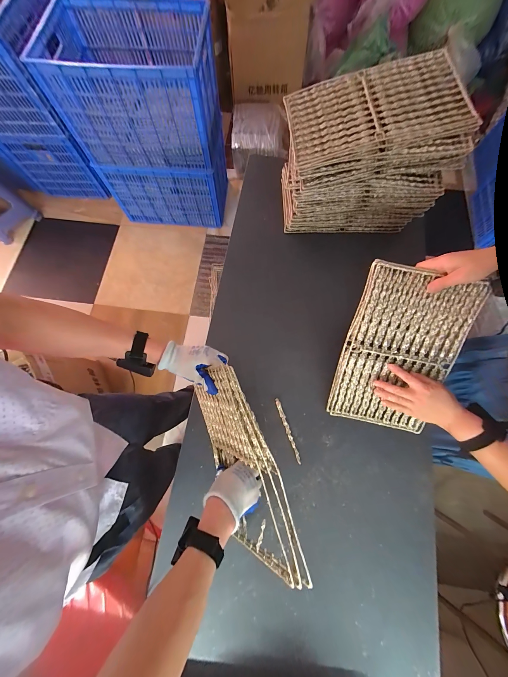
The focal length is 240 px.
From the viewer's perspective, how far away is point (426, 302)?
474 mm

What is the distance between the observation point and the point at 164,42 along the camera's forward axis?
3.448 ft

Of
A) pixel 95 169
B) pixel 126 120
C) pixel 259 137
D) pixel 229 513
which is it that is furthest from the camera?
pixel 259 137

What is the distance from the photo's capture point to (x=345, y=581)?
498mm

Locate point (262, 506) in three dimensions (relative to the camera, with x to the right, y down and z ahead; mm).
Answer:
(20, 385, 539)

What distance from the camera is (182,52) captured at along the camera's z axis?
3.617 ft

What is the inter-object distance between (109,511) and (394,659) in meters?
0.62

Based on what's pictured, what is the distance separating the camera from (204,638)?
472 mm

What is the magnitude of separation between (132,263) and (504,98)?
281.0 cm

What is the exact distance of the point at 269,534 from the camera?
529mm

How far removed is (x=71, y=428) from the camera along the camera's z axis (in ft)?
1.04

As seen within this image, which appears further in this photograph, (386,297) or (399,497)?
(399,497)

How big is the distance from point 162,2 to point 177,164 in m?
0.56

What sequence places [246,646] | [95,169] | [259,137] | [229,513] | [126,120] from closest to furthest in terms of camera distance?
1. [229,513]
2. [246,646]
3. [126,120]
4. [95,169]
5. [259,137]

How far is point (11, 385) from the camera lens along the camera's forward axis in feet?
0.75

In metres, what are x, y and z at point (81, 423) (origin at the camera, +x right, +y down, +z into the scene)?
(-0.250, 0.123, 0.342)

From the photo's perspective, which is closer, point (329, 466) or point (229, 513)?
point (229, 513)

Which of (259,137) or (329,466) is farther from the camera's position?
(259,137)

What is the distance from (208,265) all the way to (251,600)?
147.0 centimetres

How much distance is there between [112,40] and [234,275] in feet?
4.28

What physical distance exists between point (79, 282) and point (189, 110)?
45.52 inches

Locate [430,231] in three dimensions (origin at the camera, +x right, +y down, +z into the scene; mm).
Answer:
(971, -590, 1297)

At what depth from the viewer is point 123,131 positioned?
1.05m
